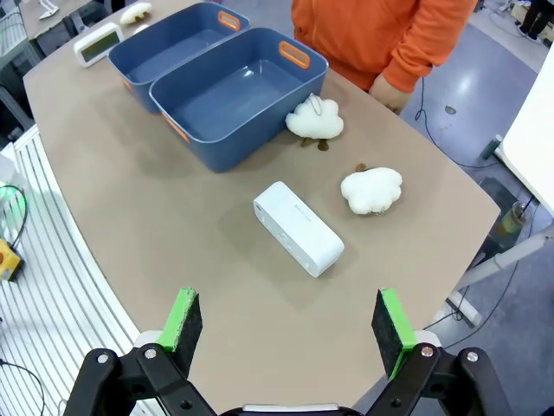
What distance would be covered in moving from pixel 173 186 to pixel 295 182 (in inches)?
8.12

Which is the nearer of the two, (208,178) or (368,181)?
(368,181)

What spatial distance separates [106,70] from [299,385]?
2.625ft

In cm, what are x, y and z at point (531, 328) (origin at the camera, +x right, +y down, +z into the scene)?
(130.3, 58.8, 116.1)

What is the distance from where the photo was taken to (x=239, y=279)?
0.448 m

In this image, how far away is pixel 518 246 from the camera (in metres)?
0.790

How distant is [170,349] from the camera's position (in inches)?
3.73

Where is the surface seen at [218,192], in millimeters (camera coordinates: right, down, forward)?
(-97, -34, 508)

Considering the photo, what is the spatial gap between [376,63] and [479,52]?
2.398m

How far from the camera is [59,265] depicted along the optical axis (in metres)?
0.603

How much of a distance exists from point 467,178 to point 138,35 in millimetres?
748

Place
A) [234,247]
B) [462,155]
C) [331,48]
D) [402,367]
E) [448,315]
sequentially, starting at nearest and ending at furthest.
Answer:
[402,367]
[234,247]
[331,48]
[448,315]
[462,155]

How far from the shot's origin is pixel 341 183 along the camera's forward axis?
1.604ft

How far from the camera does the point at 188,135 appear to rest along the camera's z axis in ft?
1.442

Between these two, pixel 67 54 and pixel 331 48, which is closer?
pixel 331 48

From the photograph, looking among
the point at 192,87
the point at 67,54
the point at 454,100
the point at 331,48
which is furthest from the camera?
the point at 454,100

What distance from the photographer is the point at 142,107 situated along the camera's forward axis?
59.4 cm

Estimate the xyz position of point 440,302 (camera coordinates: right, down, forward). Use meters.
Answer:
(0.250, 0.137, 0.427)

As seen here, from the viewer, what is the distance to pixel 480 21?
2.367 m

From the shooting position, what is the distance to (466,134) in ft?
5.530

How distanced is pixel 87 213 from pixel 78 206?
0.031m

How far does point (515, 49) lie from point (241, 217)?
3418mm

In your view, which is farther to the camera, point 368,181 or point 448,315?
point 448,315
